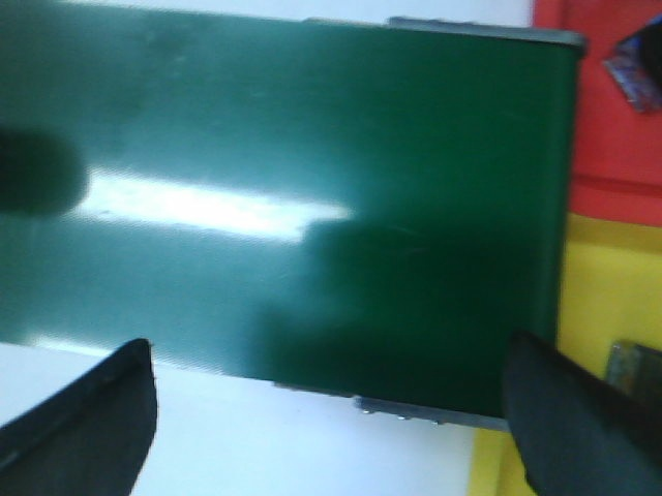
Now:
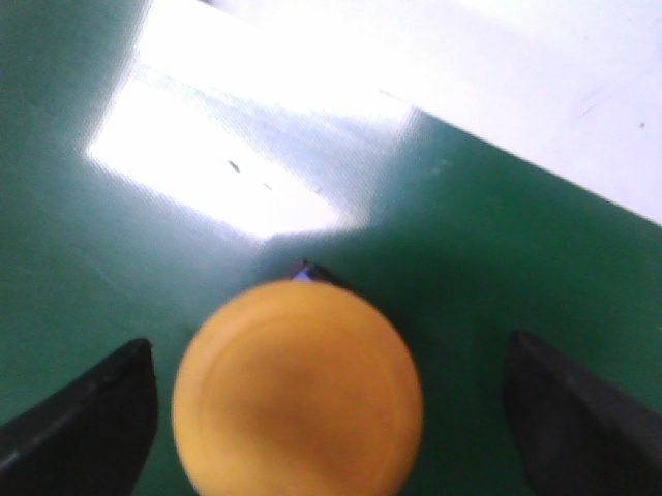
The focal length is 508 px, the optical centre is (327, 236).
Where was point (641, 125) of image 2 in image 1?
out of view
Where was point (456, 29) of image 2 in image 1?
out of view
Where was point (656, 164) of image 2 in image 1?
out of view
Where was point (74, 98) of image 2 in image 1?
out of view
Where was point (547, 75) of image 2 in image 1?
out of view
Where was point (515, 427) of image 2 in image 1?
on the gripper
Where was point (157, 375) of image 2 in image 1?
on the gripper
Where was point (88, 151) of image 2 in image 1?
out of view
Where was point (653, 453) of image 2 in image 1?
on the gripper
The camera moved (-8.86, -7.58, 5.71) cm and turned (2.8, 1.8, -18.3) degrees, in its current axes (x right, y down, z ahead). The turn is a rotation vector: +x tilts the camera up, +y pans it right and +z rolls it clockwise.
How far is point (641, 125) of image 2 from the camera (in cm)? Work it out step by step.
Match in image 1: out of view, so can't triangulate
Depth by eye ≈ 22.8 cm
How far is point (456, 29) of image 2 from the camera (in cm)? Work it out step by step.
Match in image 1: out of view, so can't triangulate
Depth by eye ≈ 23.0 cm
